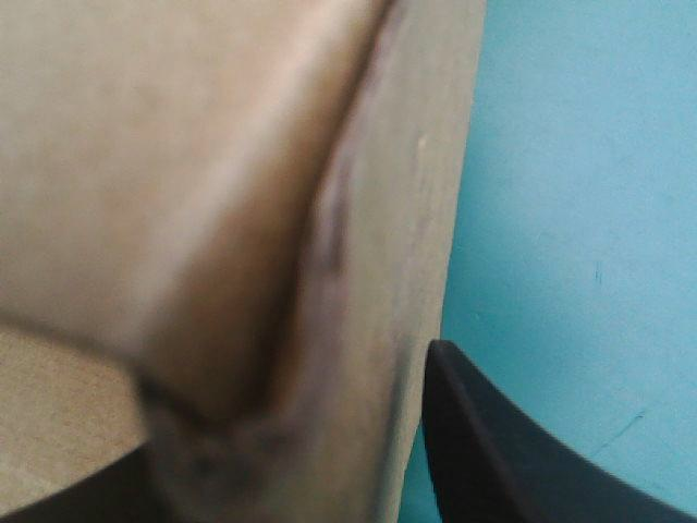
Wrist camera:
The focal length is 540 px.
Q: How much distance lies between the spot at (x=577, y=257) and the spot at (x=677, y=482), point to point in meters?
A: Straight line: 0.088 m.
Q: What distance separates the spot at (x=677, y=486) from the camera in meters?
A: Roughly 0.196 m from the viewpoint.
Q: How far is the spot at (x=640, y=404) from the spot at (x=538, y=211) in meters?
A: 0.080 m or so.
Q: What distance is the spot at (x=562, y=410) from the camera at in meters?
A: Looks like 0.208 m.
Q: i need the depth for the spot at (x=640, y=404)
Use meters.
A: 0.201 m from the camera.
Q: What's the camera depth reading for the spot at (x=694, y=252) in meters?
A: 0.198 m from the camera.
